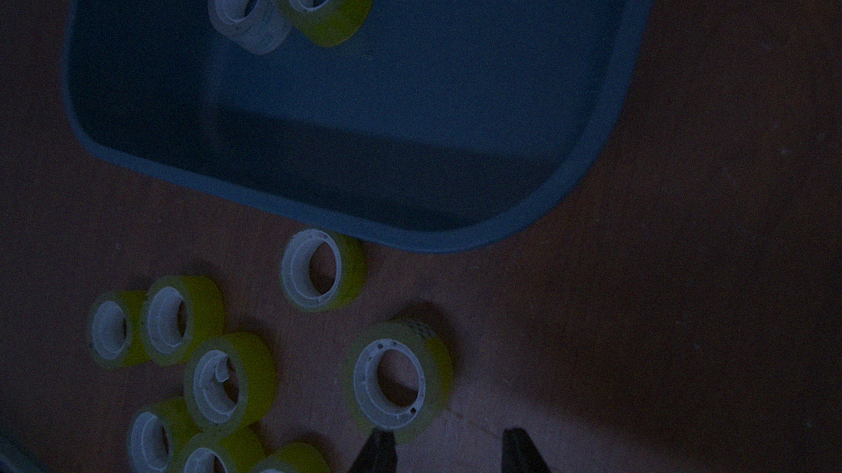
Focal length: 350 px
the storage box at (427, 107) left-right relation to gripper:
Left.
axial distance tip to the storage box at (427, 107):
11.5 cm.
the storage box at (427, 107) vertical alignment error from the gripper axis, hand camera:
Up: 7.2 cm.
